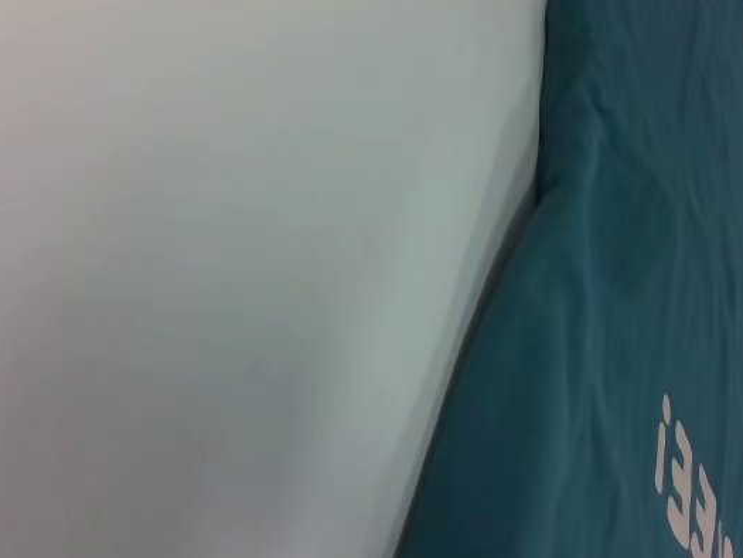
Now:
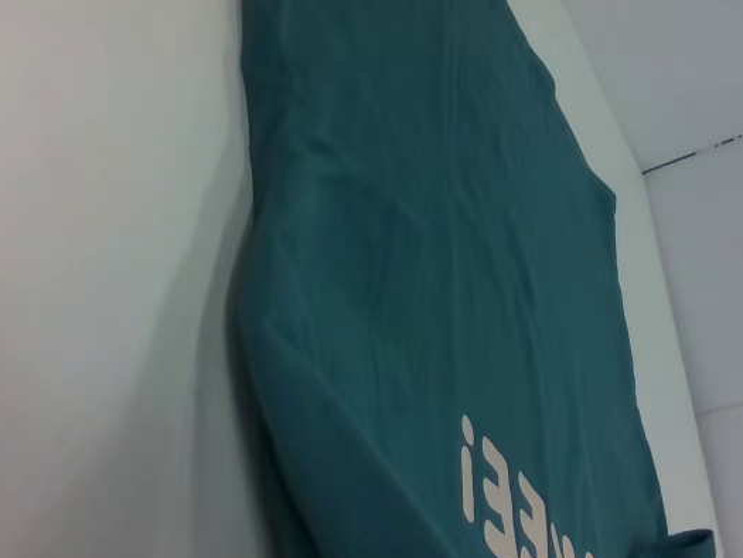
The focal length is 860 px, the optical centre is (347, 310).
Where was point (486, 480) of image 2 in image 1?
[674, 460]
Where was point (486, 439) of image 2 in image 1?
[679, 423]
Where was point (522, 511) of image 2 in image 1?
[698, 500]
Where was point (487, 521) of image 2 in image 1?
[670, 498]
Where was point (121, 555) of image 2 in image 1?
[424, 412]
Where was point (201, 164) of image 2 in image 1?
[510, 104]
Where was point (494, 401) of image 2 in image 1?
[691, 391]
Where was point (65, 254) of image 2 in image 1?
[418, 153]
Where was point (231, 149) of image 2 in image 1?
[531, 96]
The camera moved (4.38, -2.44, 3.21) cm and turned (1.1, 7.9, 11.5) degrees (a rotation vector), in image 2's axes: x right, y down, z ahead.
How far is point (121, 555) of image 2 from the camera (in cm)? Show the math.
Match in image 1: (424, 412)
Lens distortion: small
Without the rotation = (424, 412) rotated by (-1.1, -7.9, -11.5) degrees = (326, 423)
Shift in x = 326 - 121 = 205 px
Pixels from centre = 326 - 347 = -21 px
Depth = (focal length * move right - pixels from centre * move ahead) / shift = (860 * 4.38 - (-21) * 3.21) / 205 = (3766.8 - (-67.41)) / 205 = 3834.21 / 205 = 18.7 cm
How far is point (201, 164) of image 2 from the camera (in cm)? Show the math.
Match in image 1: (510, 104)
Lens distortion: small
Without the rotation = (510, 104) rotated by (-1.1, -7.9, -11.5) degrees = (348, 108)
Shift in x = 348 - 201 = 147 px
Pixels from centre = 348 - 347 = 1 px
Depth = (focal length * move right - pixels from centre * move ahead) / shift = (860 * 4.38 - 1 * 3.21) / 147 = (3766.8 - 3.21) / 147 = 3763.59 / 147 = 25.6 cm
